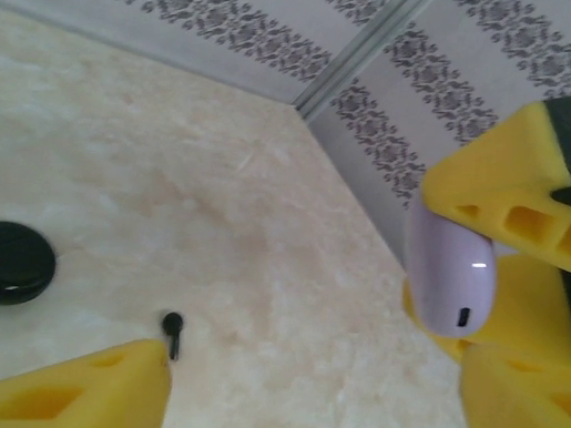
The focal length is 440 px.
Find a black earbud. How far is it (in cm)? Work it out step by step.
Location: (173, 330)
Edge pixels: (172, 312), (172, 359)
Apparent size = 359 - 312 = 47 px
Real size ≈ 3.1 cm
Distance = focal length * real size / apparent size = 440 * 3.1 / 47 = 29.0 cm
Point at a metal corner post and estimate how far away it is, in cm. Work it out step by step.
Location: (386, 23)
Edge pixels: (382, 10), (402, 30)
Apparent size = sqrt((402 - 382)^2 + (30 - 10)^2) = 28 px
Real size ≈ 4.8 cm
Distance = focal length * real size / apparent size = 440 * 4.8 / 28 = 75.4 cm
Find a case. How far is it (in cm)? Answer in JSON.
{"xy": [451, 279], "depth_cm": 11.7}
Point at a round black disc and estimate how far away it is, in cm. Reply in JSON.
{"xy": [8, 262], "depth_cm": 23.0}
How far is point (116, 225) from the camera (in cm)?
32.3
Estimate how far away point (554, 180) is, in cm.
9.6
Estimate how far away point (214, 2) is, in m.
0.543
